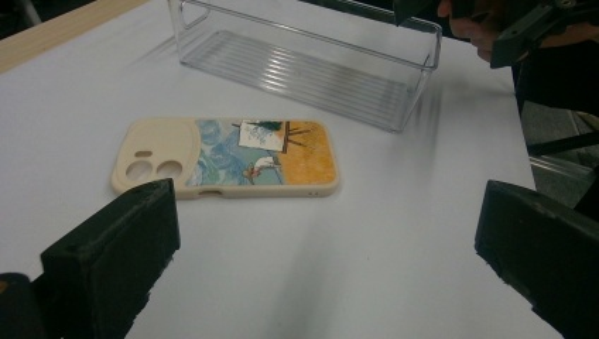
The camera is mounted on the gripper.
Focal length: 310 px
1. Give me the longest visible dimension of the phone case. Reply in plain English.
In the real world, the longest dimension of the phone case is about 6.7 in.
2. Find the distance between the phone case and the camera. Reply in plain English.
The image puts the phone case at a depth of 9.7 in.
